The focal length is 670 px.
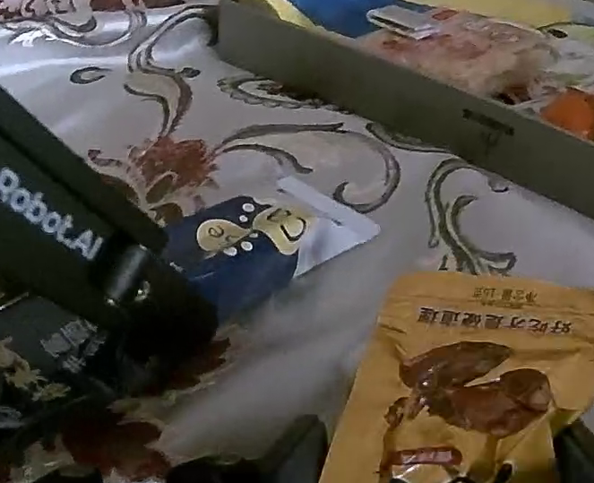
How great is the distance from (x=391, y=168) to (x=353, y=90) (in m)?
0.063

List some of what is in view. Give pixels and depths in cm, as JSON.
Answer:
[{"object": "pouch", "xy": [477, 399], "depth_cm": 13.7}]

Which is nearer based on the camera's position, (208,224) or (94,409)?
(94,409)

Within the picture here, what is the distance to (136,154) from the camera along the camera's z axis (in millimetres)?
267

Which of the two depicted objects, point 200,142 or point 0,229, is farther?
point 200,142

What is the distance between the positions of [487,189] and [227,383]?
133mm

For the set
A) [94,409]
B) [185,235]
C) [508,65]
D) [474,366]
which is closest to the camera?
[474,366]

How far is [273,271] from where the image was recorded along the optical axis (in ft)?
0.673

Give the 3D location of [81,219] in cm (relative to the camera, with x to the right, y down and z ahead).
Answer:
(-3.1, -0.3, 9.3)

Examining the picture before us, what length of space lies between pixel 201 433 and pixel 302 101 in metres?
0.184

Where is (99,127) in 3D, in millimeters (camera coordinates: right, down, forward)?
(-85, -47, 272)

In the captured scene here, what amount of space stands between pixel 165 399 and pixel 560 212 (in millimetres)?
167

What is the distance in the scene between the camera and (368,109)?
30.7 cm

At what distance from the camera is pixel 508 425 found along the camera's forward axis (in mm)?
129

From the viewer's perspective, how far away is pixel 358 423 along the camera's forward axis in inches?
5.57

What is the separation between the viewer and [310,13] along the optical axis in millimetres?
386

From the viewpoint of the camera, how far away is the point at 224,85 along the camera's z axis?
0.307 metres

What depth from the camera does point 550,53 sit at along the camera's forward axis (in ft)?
1.102
